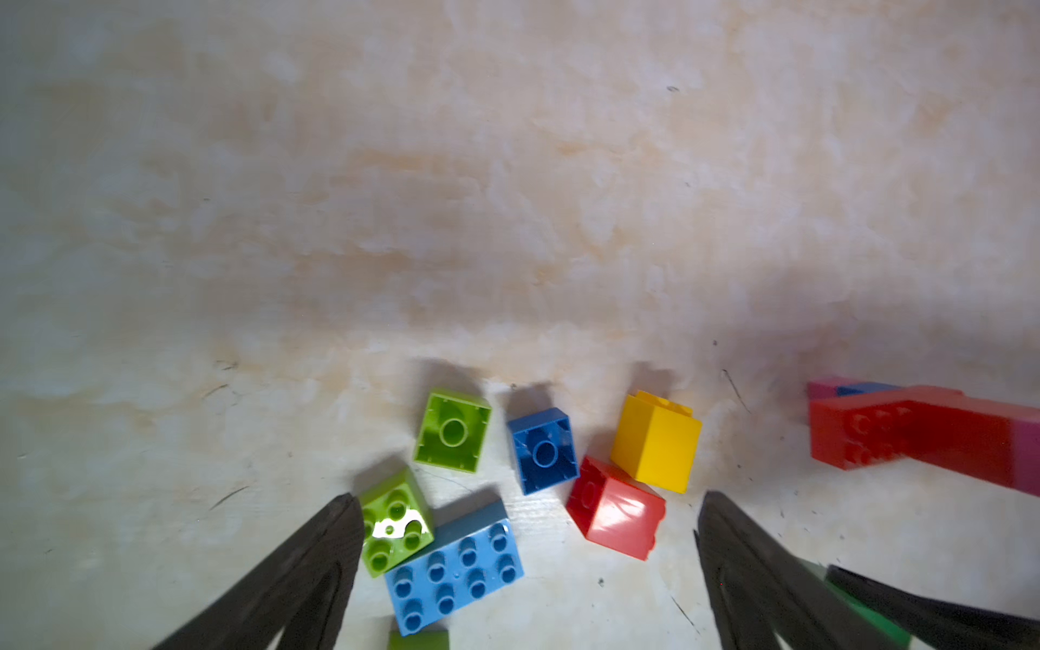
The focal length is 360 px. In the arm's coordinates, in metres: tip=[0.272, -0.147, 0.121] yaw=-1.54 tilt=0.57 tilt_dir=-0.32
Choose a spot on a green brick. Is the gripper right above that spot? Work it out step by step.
Green brick: at (456, 416)
Where the gripper would land: (486, 432)
Error right in the image ≈ -0.015 m
Error up in the image ≈ 0.007 m
Image right, in the arm's axes = (cos(yaw), sin(yaw)) = (cos(-1.54), sin(-1.54)) = (0.031, -1.000)
Image up, in the arm's axes = (-sin(yaw), cos(yaw)) = (1.000, 0.031)
Move = error right * image right + error up * image up = -0.015 * (0.031, -1.000) + 0.007 * (1.000, 0.031) = (0.007, 0.015) m
Goal = tip + move = (0.272, -0.147) + (0.007, 0.015) = (0.279, -0.132) m
Length of the move = sqrt(0.007^2 + 0.015^2) = 0.017 m
Lined up (within 0.02 m)? 0.017 < 0.02, so yes
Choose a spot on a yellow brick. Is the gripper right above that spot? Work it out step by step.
Yellow brick: at (658, 431)
Where the gripper would land: (486, 432)
Error right in the image ≈ 0.093 m
Error up in the image ≈ -0.004 m
Image right, in the arm's axes = (cos(yaw), sin(yaw)) = (cos(-1.54), sin(-1.54)) = (0.031, -1.000)
Image up, in the arm's axes = (-sin(yaw), cos(yaw)) = (1.000, 0.031)
Move = error right * image right + error up * image up = 0.093 * (0.031, -1.000) + (-0.004) * (1.000, 0.031) = (-0.001, -0.093) m
Goal = tip + move = (0.272, -0.147) + (-0.001, -0.093) = (0.271, -0.240) m
Length of the move = sqrt((-0.001)^2 + (-0.093)^2) = 0.093 m
Lined up (within 0.02 m)? 0.093 >= 0.02, so no
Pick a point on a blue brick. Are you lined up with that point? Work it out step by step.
Blue brick: at (467, 565)
Where the gripper would land: (486, 432)
Error right in the image ≈ -0.009 m
Error up in the image ≈ -0.060 m
Image right, in the arm's axes = (cos(yaw), sin(yaw)) = (cos(-1.54), sin(-1.54)) = (0.031, -1.000)
Image up, in the arm's axes = (-sin(yaw), cos(yaw)) = (1.000, 0.031)
Move = error right * image right + error up * image up = -0.009 * (0.031, -1.000) + (-0.060) * (1.000, 0.031) = (-0.060, 0.007) m
Goal = tip + move = (0.272, -0.147) + (-0.060, 0.007) = (0.212, -0.140) m
Length of the move = sqrt((-0.060)^2 + 0.007^2) = 0.060 m
Lined up (within 0.02 m)? 0.060 >= 0.02, so no
